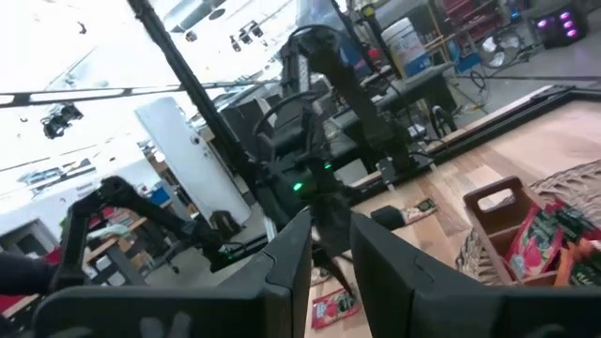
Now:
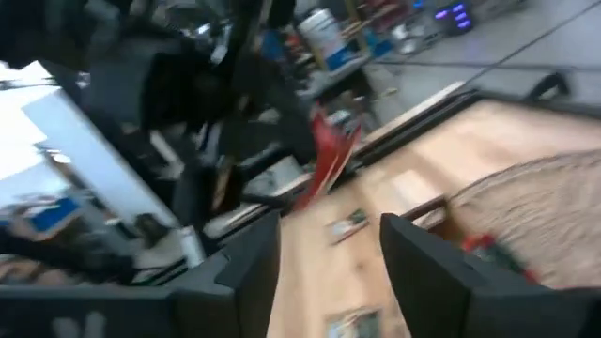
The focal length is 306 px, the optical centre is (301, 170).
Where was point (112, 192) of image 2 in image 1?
[196, 188]
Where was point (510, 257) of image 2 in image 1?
[579, 219]
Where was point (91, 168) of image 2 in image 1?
[182, 166]
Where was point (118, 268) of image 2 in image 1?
[207, 238]
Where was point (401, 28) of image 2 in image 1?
[492, 40]
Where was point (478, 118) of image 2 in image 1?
[568, 118]
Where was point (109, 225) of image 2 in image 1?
[190, 218]
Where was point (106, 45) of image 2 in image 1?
moved
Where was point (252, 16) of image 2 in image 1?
moved
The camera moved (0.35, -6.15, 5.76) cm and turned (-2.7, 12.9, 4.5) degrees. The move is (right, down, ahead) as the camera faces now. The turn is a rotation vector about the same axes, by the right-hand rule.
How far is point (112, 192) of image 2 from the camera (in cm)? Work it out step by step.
Same point in image 1: (196, 188)
Lens distortion: small
With the camera's turn undone = (196, 188) rotated by (2.7, -12.9, -4.5) degrees = (113, 187)
Disparity in y = 187 - 192 = -5 px, too small to triangulate
Depth ≈ 376.5 cm
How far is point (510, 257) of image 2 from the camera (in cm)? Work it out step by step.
Same point in image 1: (579, 219)
Lens distortion: small
With the camera's turn undone = (579, 219) rotated by (2.7, -12.9, -4.5) degrees = (474, 182)
Disparity in y = 182 - 257 = -75 px
Pixels from centre = 182 - 170 = 12 px
Depth = (focal length × move down - pixels from centre × move ahead) / disparity = (306 × (-6.15) - 12 × 5.76) / (-75) = (-1881.9 - 69.12) / (-75) = -1951.02 / (-75) = 26.0 cm
